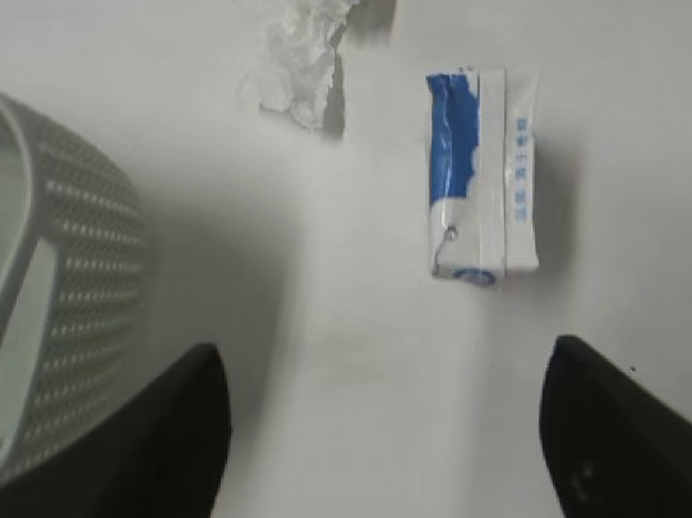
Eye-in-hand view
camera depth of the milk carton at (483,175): 17.5 cm
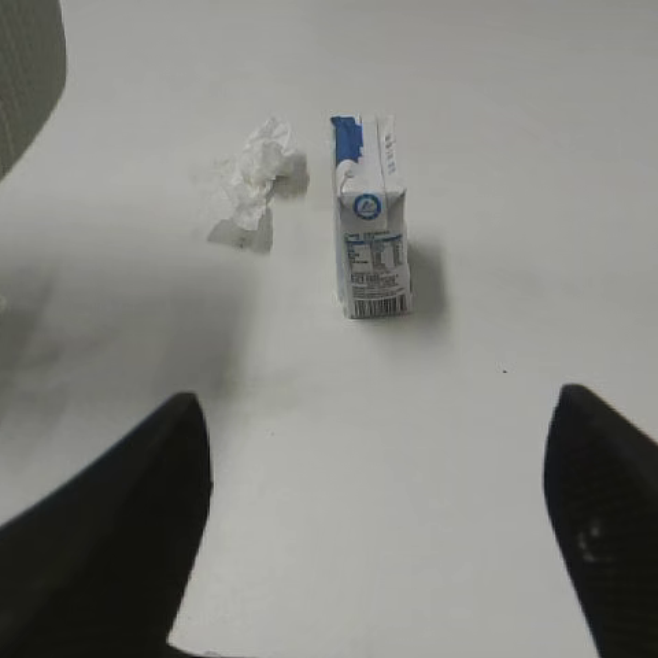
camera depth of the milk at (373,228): 32.0 cm
